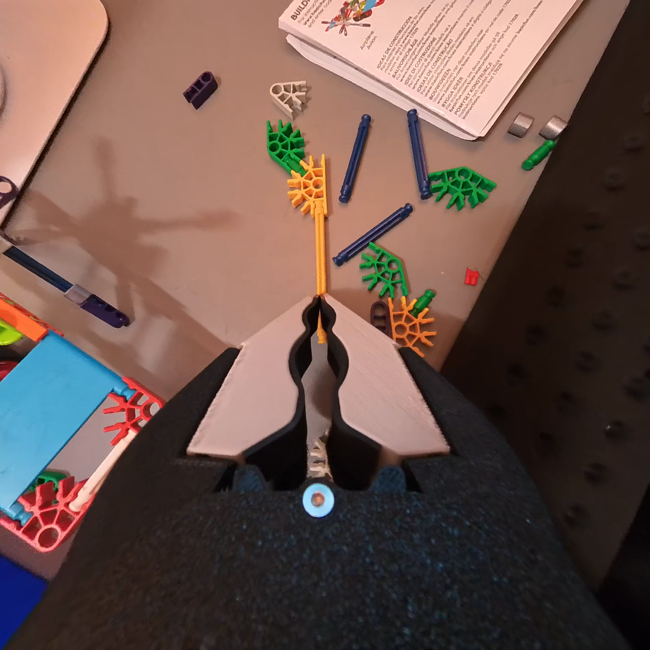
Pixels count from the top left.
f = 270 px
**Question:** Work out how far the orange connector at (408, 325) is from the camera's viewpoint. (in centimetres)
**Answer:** It's 15.2 centimetres away.

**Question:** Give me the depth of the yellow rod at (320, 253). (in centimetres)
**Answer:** 16.3 centimetres or so.

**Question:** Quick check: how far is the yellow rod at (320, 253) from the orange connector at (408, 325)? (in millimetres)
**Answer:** It comes to 66 millimetres.

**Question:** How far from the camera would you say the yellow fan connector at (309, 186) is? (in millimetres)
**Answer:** 166 millimetres, roughly.

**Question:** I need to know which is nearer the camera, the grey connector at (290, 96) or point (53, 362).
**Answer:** Pretty sure it's point (53, 362).

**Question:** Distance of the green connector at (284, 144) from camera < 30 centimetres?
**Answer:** Yes

